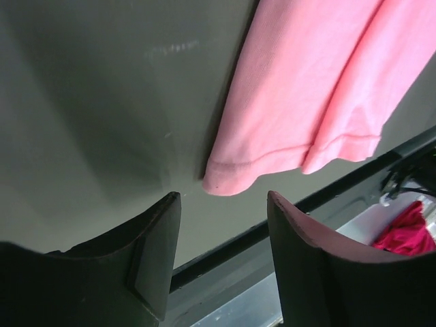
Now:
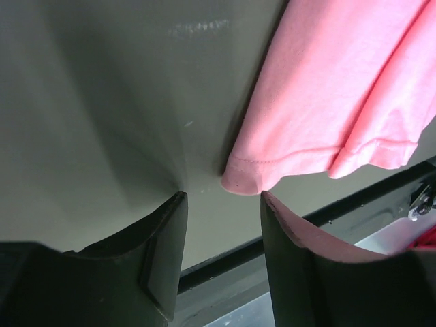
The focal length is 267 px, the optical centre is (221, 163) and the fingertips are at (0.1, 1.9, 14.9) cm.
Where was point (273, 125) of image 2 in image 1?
[246, 130]
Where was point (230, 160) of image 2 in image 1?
[209, 165]
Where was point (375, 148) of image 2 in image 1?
[342, 143]
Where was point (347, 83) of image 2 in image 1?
[310, 88]
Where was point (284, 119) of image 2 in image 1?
[256, 124]
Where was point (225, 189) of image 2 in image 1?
[206, 191]
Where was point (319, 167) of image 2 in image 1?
[292, 165]
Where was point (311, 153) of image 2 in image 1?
[284, 152]
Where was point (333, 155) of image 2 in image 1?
[304, 153]
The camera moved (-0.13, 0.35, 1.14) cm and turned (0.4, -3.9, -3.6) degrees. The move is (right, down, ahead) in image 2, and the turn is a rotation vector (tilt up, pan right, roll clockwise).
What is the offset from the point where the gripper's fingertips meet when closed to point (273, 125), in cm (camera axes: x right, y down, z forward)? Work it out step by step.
Same point in image 1: (246, 130)
Lens distortion: small
Without the rotation = (246, 130) rotated by (-0.4, 3.9, 3.6) degrees = (266, 134)
Parallax in y = 134 - 125 = 9 px, too small to triangulate
Depth by eye: about 13.3 cm
Right of the camera = (x - centre x) * depth / focal length = (273 - 221) * 13.3 / 267 = 2.6 cm
Down from the camera = (y - centre y) * depth / focal length = (125 - 163) * 13.3 / 267 = -1.9 cm
Offset = (right, down, depth) - fingertips = (2.6, -1.9, 13.3) - (0.1, 1.9, 14.9) = (2.5, -3.8, -1.6) cm
Would closing now pinch that exact spot? no
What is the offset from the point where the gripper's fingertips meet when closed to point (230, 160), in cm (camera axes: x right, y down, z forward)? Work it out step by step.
Same point in image 1: (209, 165)
Lens distortion: small
Without the rotation = (209, 165) rotated by (-0.4, 3.9, 3.6) degrees = (227, 167)
Parallax in y = 167 - 160 = 7 px, too small to triangulate
Depth by eye: about 14.4 cm
Right of the camera = (x - centre x) * depth / focal length = (230 - 221) * 14.4 / 267 = 0.5 cm
Down from the camera = (y - centre y) * depth / focal length = (160 - 163) * 14.4 / 267 = -0.2 cm
Offset = (right, down, depth) - fingertips = (0.5, -0.2, 14.4) - (0.1, 1.9, 14.9) = (0.4, -2.1, -0.5) cm
Would closing now pinch that exact spot? maybe
